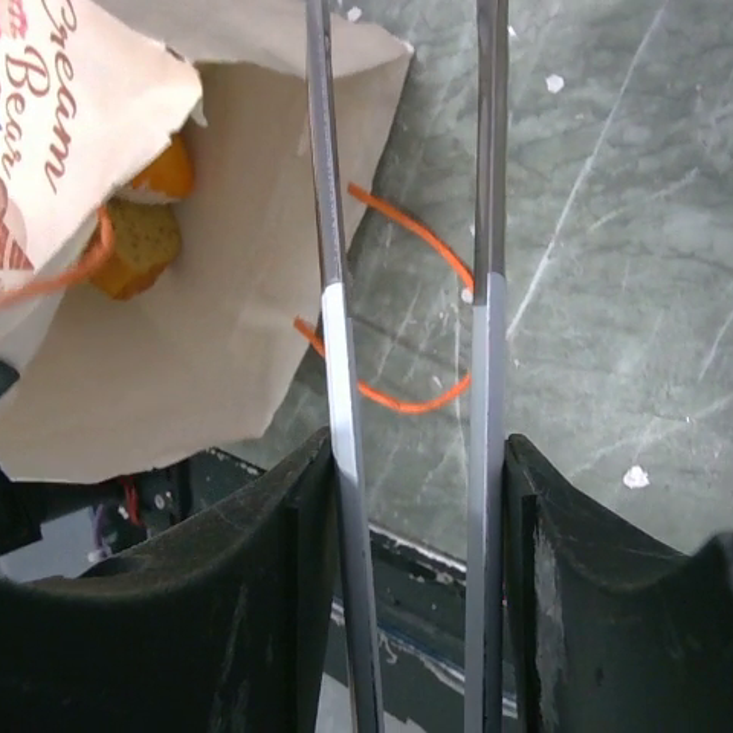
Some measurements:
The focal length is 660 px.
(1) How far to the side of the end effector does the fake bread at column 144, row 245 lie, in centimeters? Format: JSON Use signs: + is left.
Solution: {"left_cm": 15.4}
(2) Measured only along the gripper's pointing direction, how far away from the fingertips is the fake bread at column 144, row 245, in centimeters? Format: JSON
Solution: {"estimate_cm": 18.5}
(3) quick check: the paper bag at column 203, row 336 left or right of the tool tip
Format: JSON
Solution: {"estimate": "left"}
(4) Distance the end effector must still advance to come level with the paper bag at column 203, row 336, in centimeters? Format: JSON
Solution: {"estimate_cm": 16.4}
